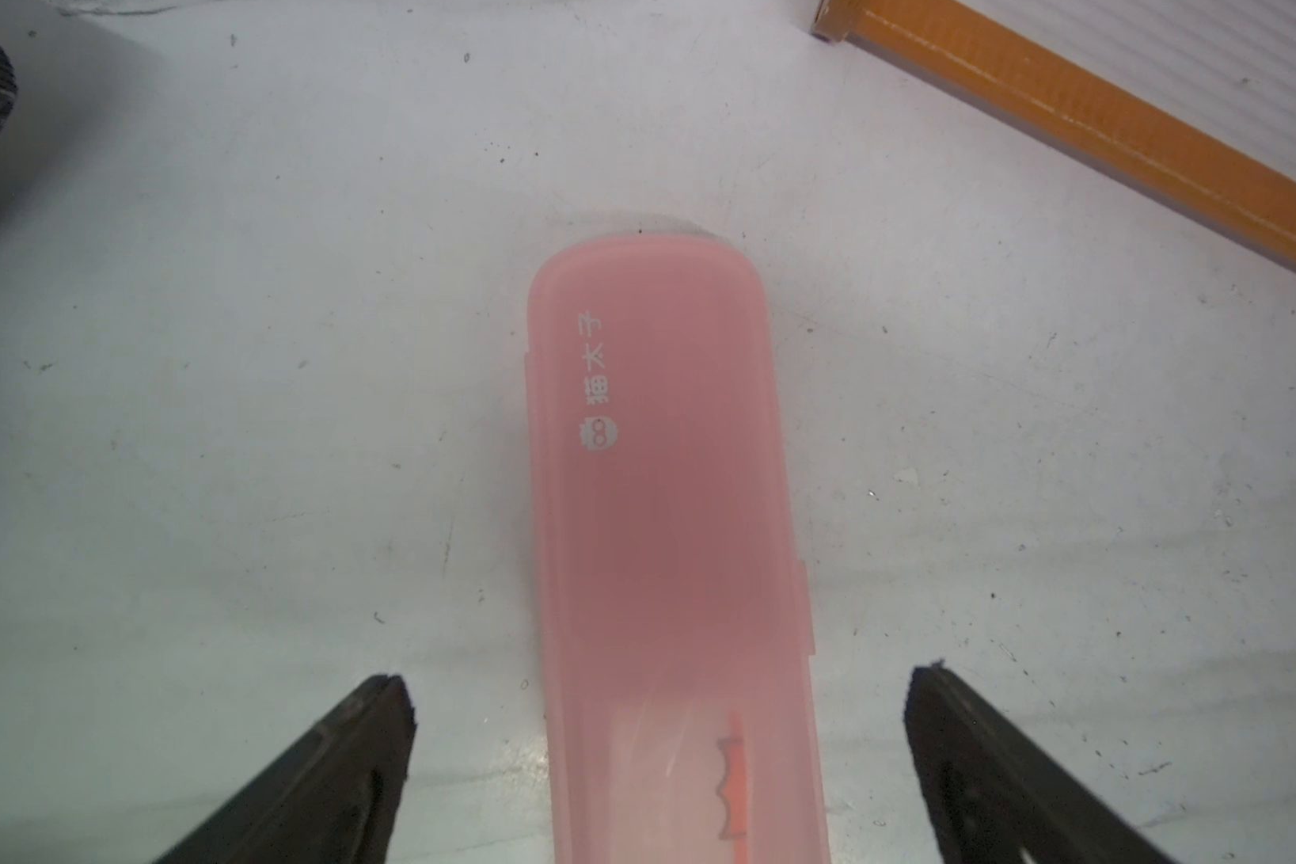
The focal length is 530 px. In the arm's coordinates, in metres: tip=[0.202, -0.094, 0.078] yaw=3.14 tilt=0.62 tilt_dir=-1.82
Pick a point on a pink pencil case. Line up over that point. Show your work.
Pink pencil case: pixel (663, 531)
Spot straight below the gripper: (606, 605)
Offset right in the picture ≈ 0.017 m
Offset up in the picture ≈ 0.019 m
Picture right, in the arm's axes = (cos(yaw), sin(yaw)) = (cos(3.14), sin(3.14)) = (-1.000, 0.002)
Picture up, in the arm's axes = (-sin(yaw), cos(yaw)) = (-0.002, -1.000)
Move = offset right * picture right + offset up * picture up = 0.017 * (-1.000, 0.002) + 0.019 * (-0.002, -1.000) = (-0.017, -0.019) m
Target = tip + move = (0.202, -0.094) + (-0.017, -0.019) = (0.185, -0.113) m
Length of the move = sqrt((-0.017)^2 + (-0.019)^2) = 0.025 m
Lined up to begin with (within 0.02 m)? 0.025 >= 0.02, so no
